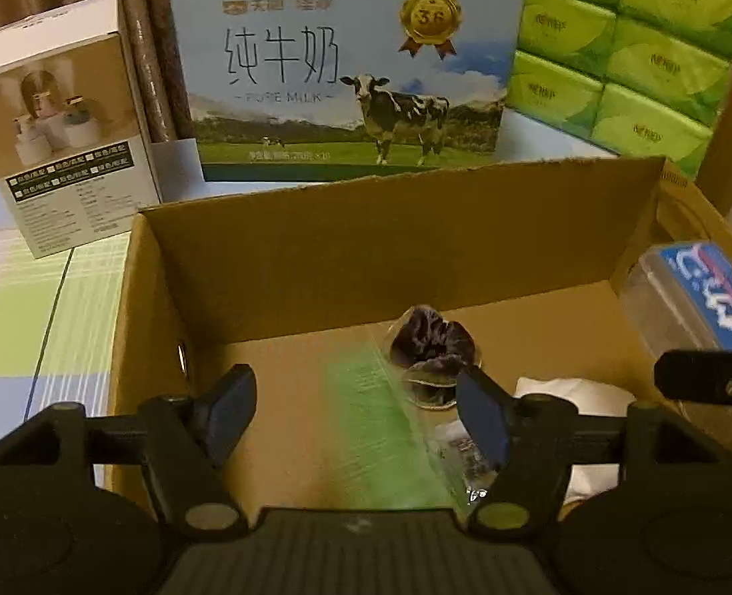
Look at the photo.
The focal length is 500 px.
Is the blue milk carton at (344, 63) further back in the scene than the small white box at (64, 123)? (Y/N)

Y.

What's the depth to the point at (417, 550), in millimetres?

~58 mm.

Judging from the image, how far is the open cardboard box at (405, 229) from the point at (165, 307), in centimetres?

~14.0 cm.

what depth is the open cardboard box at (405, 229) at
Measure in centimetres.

~28.1 cm.

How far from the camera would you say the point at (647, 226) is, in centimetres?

~31.2 cm.

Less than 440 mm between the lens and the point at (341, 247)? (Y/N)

Y.

